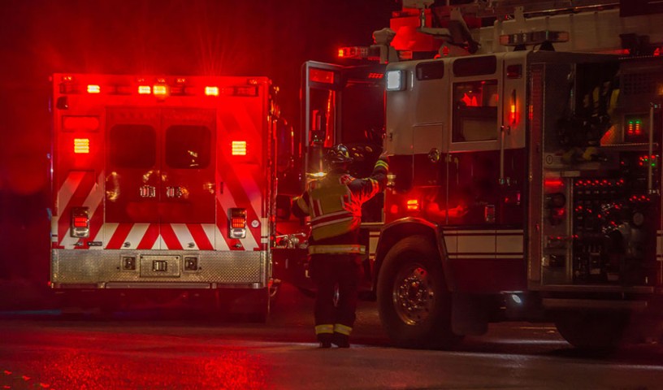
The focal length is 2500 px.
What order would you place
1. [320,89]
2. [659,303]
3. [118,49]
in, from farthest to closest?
[118,49] > [320,89] > [659,303]

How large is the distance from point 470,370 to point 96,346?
405 centimetres

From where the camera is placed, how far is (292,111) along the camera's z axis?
55187 millimetres

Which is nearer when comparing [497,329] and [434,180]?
[434,180]

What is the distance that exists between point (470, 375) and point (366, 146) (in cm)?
710

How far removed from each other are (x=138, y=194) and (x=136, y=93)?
41.7 inches

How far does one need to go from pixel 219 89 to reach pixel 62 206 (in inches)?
80.7

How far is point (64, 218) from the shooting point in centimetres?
2595

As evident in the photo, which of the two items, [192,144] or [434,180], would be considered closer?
[434,180]

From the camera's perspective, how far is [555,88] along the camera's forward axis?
1956cm

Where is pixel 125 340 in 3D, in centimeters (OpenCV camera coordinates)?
(-175, 124, 2123)

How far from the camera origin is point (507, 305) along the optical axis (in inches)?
789

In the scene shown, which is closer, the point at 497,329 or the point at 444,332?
the point at 444,332

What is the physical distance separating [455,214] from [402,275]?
954 mm

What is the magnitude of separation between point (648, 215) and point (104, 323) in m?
8.16

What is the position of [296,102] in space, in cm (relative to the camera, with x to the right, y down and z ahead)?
(-77, -205, 5556)

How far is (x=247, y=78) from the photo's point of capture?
2611 cm

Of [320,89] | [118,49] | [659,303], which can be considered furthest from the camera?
[118,49]

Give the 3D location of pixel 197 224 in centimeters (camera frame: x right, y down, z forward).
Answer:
(-140, 31, 2595)

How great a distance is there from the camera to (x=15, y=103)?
46.7 m

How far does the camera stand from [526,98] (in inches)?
774

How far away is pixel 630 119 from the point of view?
62.8 ft

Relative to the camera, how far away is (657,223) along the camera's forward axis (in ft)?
61.3
